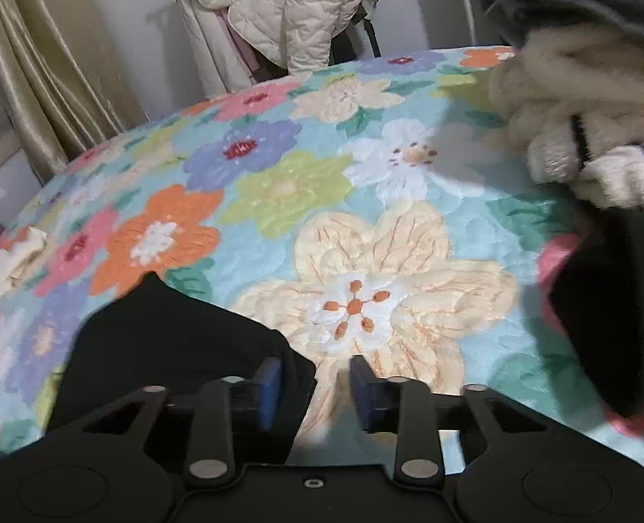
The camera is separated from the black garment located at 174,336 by 0.194m.
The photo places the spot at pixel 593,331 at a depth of 0.126m.
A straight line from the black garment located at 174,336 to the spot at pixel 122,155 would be 0.603m long.
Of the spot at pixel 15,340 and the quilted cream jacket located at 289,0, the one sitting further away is the quilted cream jacket located at 289,0.
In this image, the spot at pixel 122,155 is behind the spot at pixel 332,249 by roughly 0.391m.
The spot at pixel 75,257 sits 0.373m from the camera.
